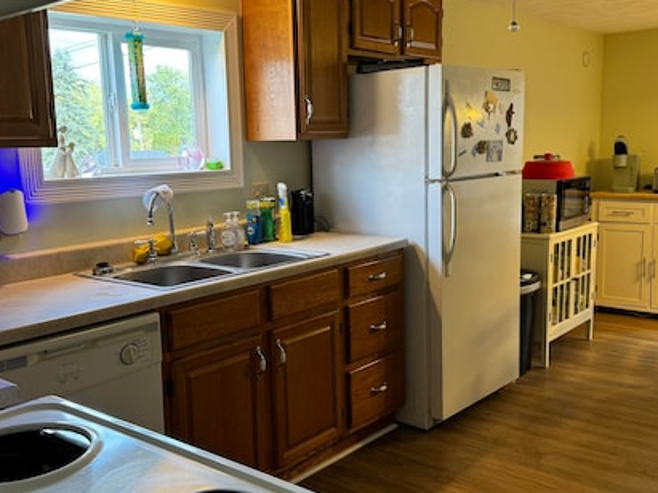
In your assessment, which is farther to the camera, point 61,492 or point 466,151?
point 466,151

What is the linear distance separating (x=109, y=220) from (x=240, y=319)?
760 mm

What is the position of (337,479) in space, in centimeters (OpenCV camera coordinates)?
(3, 94, 283)

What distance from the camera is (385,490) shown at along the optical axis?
2734 millimetres

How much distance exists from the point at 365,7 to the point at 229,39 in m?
0.67

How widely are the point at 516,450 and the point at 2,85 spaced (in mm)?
2447

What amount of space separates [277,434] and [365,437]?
2.29 ft

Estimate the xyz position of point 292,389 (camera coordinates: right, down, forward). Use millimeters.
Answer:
(-141, 546, 2677)

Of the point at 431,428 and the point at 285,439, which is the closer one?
the point at 285,439

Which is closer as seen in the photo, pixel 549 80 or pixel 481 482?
pixel 481 482

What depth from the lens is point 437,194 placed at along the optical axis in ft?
10.2

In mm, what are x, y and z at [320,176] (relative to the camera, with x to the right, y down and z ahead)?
(-41, -348, 3546)

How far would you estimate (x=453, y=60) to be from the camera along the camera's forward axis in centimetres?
423

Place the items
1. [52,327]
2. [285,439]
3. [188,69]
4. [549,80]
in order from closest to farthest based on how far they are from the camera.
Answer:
[52,327] → [285,439] → [188,69] → [549,80]

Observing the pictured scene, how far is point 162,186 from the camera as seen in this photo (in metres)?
2.82

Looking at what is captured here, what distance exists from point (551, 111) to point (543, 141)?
0.85 ft

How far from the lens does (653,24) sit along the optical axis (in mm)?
5454

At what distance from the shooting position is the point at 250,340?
8.10 feet

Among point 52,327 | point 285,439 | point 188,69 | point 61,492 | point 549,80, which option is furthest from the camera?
point 549,80

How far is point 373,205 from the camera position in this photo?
3.35 m

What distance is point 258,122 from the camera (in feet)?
10.6

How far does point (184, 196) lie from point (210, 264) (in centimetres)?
38

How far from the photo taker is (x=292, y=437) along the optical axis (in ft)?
8.83
